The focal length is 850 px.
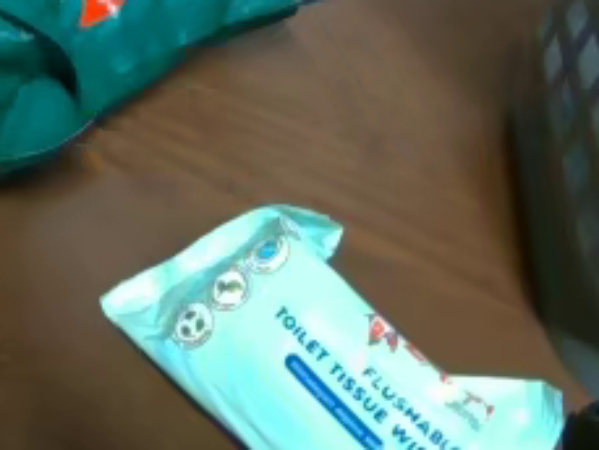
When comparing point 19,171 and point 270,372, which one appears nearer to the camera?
point 270,372

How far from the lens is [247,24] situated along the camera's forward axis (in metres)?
0.359

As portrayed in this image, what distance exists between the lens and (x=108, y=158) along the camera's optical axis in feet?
1.060

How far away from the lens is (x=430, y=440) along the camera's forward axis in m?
0.235

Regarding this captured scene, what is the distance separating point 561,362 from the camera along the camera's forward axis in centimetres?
34.6

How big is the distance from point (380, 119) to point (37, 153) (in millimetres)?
189

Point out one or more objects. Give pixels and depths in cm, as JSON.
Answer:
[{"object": "wipes pack", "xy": [357, 391], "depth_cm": 23.6}]

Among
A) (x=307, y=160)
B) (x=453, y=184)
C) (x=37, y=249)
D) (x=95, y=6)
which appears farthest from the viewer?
(x=453, y=184)

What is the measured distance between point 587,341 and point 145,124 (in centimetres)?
18.5

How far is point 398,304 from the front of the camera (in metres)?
0.331

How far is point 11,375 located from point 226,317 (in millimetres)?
67

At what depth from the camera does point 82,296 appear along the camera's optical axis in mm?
276

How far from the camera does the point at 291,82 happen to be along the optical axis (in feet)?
1.318

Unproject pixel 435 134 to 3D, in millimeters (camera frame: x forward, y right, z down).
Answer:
(415, 62, -43)

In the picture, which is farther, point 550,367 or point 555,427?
point 550,367

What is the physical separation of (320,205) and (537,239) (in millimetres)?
92

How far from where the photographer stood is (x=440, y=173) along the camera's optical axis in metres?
0.395

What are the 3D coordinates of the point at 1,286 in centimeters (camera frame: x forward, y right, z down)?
(26.6, -9.6, 2.0)
